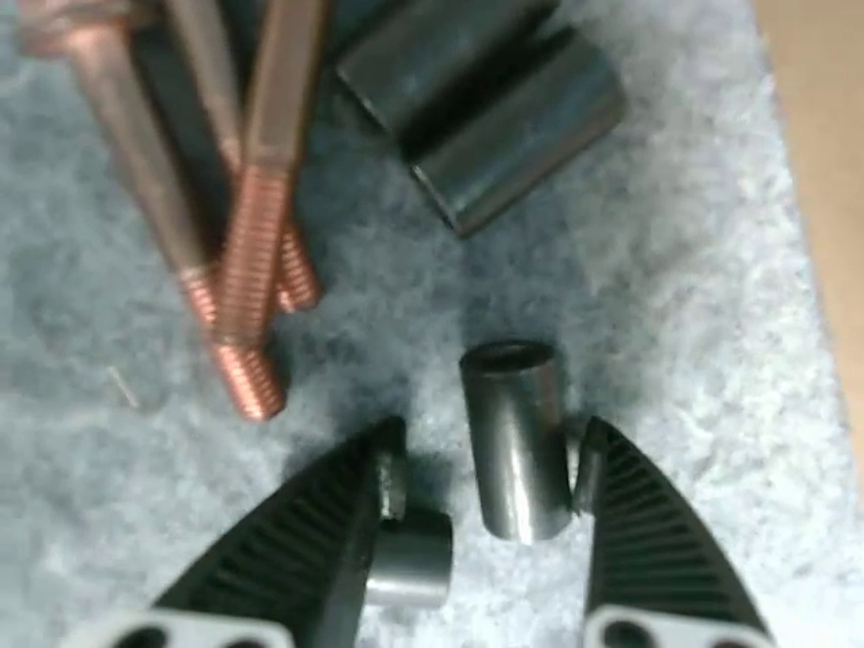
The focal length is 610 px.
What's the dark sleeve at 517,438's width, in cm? Approximately 1.7cm.
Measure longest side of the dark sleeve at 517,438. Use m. I'd put the dark sleeve at 517,438 at 0.038m.
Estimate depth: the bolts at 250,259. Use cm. 9.3cm or so.
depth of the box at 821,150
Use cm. 10.6cm or so.
